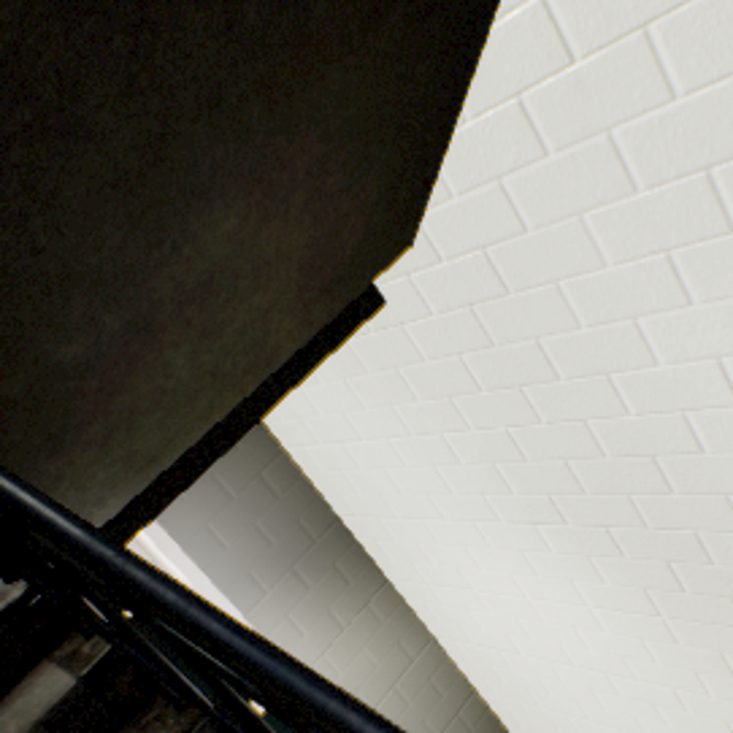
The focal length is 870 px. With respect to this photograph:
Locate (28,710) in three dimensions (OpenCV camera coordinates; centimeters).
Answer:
(-80, 82, 201)

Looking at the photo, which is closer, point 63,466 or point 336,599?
point 63,466

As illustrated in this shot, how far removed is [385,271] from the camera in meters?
2.87

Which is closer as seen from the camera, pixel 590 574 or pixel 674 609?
pixel 674 609

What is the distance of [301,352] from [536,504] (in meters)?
1.14

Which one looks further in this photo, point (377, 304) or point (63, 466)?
point (377, 304)

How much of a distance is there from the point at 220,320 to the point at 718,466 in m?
1.55

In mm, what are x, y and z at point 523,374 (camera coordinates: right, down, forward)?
(541, 43, 2953)

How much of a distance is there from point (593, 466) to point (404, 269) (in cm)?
95

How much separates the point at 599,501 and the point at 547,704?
2.07 metres

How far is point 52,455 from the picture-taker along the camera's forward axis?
5.91 feet

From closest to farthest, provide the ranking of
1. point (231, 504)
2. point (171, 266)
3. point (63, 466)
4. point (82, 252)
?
1. point (82, 252)
2. point (171, 266)
3. point (63, 466)
4. point (231, 504)

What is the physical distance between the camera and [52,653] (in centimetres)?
225

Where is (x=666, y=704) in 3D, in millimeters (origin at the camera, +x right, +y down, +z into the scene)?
(1392, 1561, 3693)

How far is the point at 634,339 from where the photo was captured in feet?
8.23

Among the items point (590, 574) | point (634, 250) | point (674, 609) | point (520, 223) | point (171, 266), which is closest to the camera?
point (171, 266)

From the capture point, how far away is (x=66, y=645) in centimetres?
224

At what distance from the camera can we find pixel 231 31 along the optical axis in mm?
1401

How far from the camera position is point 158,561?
437 centimetres

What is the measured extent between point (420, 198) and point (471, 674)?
135 inches

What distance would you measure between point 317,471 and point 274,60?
326 cm

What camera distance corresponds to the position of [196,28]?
1331 mm

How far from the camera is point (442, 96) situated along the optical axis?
2.27m
